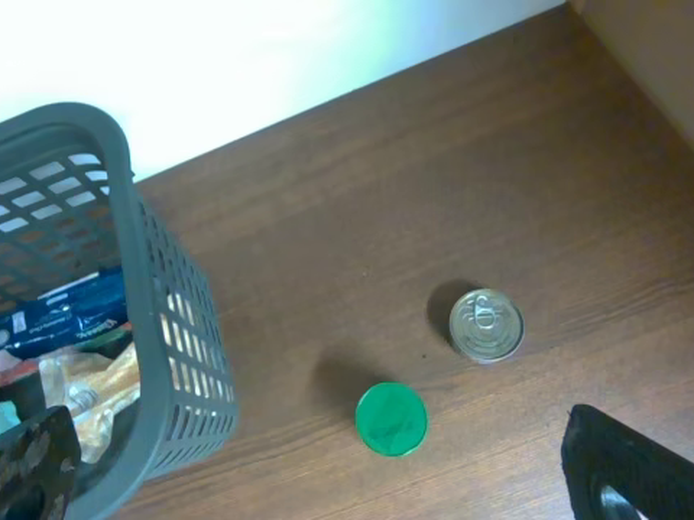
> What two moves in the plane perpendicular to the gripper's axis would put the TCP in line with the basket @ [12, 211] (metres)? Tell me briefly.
Move 0.29 m left and 0.07 m down.
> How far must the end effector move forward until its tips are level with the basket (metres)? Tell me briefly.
Around 0.34 m to go.
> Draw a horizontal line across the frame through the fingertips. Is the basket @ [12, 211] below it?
No.
